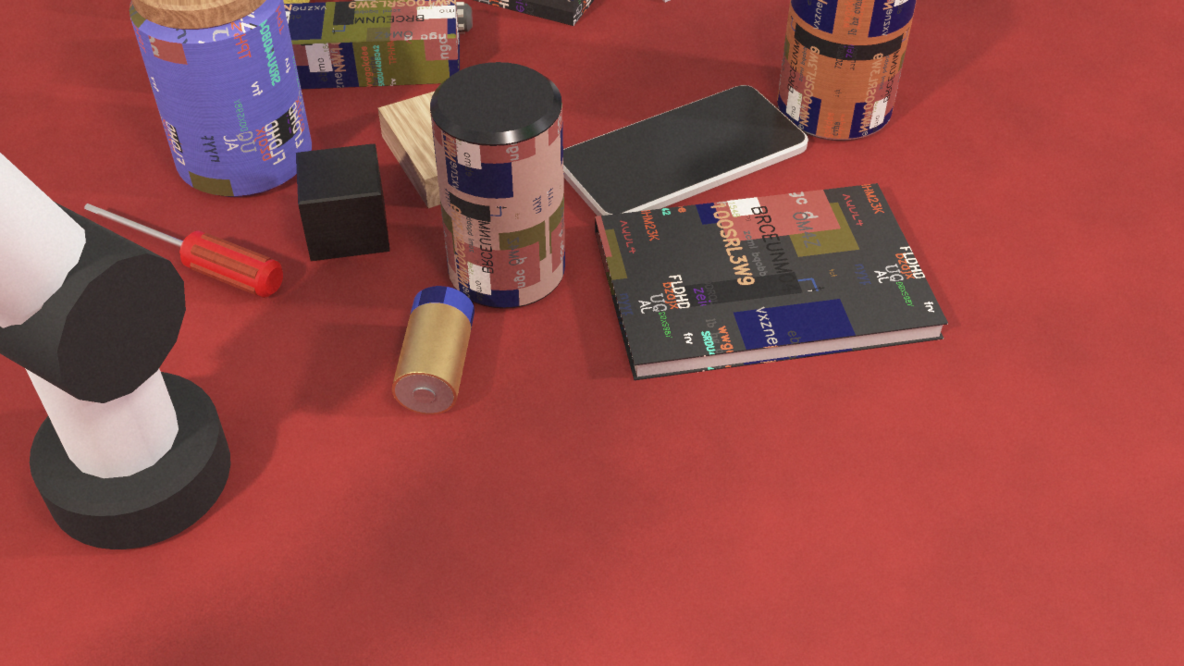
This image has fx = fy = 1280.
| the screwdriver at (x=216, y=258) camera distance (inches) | 27.7 |
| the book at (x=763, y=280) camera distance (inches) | 27.7 |
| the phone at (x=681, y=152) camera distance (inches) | 31.0 |
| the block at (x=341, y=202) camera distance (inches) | 27.7 |
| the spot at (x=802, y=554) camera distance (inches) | 23.5 |
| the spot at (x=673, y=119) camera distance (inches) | 31.8 |
